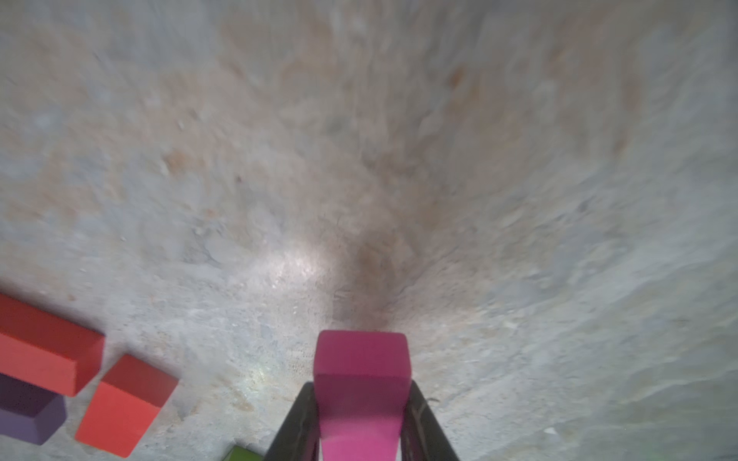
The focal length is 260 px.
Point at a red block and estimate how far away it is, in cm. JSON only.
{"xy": [134, 391], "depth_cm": 12.5}
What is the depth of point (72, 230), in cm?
10.5
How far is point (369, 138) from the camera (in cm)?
8.4
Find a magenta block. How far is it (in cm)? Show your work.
Position in the image: (362, 360)
Edge pixels: (315, 395), (408, 395)
Span in pixels = 408 − 315 = 93 px
True span ≈ 3.0 cm
Distance from the camera = focal length × true span ÷ span in pixels = 260 × 3.0 ÷ 93 = 8.4 cm
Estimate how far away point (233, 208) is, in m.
0.097
